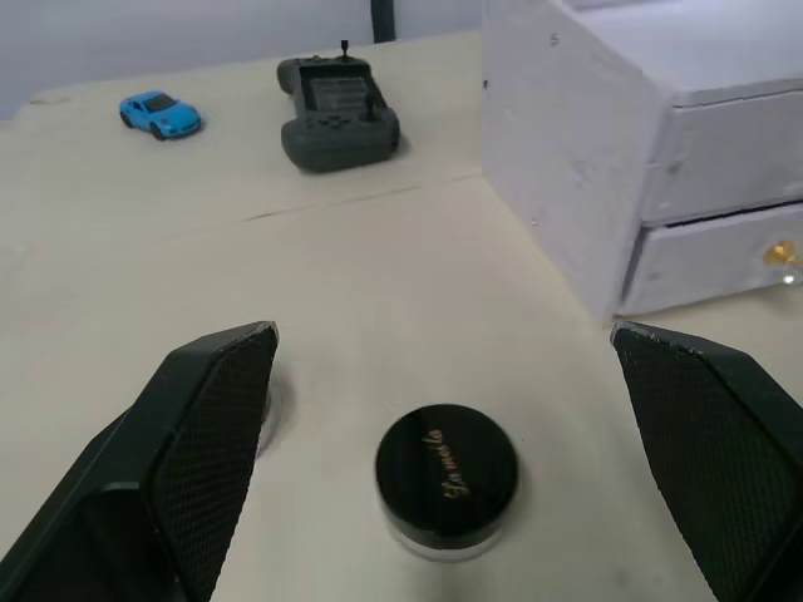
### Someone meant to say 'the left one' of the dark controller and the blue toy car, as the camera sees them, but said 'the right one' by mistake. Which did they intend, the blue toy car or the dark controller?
The blue toy car

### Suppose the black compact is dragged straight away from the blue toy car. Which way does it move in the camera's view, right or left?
Right

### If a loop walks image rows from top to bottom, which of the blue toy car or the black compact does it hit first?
The blue toy car

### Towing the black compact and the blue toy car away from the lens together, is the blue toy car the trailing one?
No

